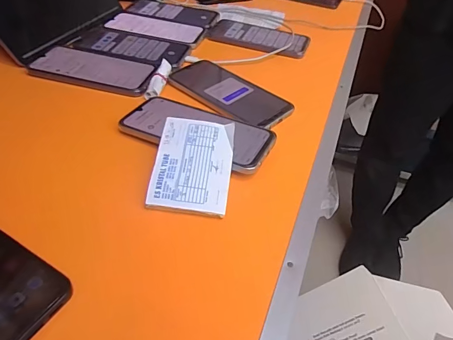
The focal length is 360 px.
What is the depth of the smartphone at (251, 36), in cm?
62.3
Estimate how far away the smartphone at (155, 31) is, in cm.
61.9
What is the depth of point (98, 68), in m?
0.49
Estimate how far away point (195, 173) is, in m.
0.35
